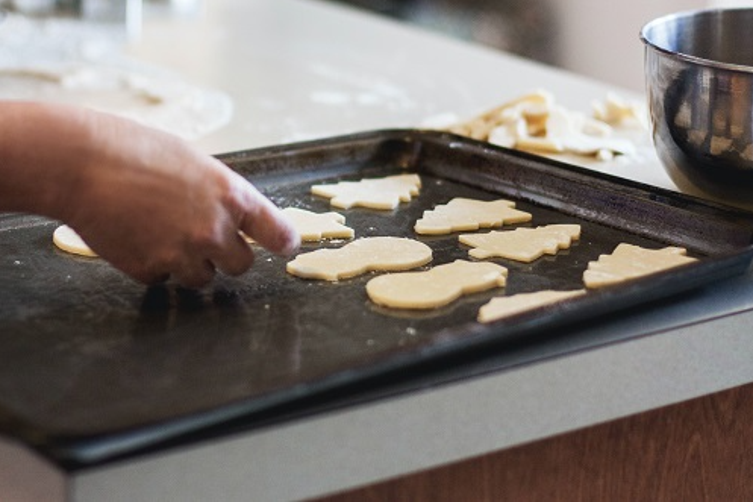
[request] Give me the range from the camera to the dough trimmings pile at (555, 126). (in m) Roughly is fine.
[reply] It's 1.6 meters away.
